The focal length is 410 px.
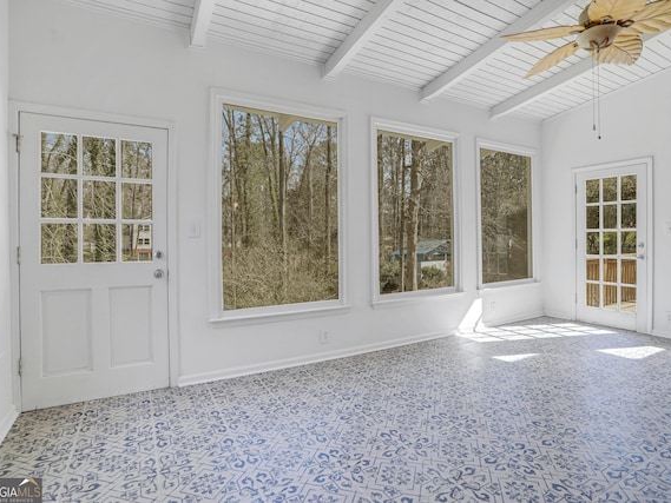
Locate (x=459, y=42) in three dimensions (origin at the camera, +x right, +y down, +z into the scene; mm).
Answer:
(1147, -1932, 3759)

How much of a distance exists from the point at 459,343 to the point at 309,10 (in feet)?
11.5

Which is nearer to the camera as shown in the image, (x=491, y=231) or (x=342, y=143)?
(x=342, y=143)

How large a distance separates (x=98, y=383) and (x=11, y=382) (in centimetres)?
50

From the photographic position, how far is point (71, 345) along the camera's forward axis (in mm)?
2923

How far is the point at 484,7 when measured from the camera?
3290 mm

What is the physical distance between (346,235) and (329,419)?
1875 millimetres

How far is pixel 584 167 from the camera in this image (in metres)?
5.23

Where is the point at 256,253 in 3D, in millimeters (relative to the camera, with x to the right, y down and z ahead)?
(-699, 21, 3645)

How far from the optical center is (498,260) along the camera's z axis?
211 inches

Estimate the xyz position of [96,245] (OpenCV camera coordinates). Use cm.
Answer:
(-173, -4, 299)

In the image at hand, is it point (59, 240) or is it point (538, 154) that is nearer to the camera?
point (59, 240)

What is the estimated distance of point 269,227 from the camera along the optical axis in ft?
12.1

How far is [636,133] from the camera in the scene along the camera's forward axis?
4704 mm

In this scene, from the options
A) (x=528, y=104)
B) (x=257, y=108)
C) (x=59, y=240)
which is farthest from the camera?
(x=528, y=104)

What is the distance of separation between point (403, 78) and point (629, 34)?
2073mm

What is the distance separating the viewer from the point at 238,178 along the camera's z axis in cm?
355

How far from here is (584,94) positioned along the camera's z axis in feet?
16.3

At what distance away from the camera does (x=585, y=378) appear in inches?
129

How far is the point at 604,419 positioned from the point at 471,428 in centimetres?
87

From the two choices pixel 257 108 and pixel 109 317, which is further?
pixel 257 108

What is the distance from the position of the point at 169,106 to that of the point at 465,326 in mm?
3924

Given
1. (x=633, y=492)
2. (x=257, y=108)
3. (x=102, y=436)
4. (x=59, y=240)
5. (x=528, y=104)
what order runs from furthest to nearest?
(x=528, y=104), (x=257, y=108), (x=59, y=240), (x=102, y=436), (x=633, y=492)
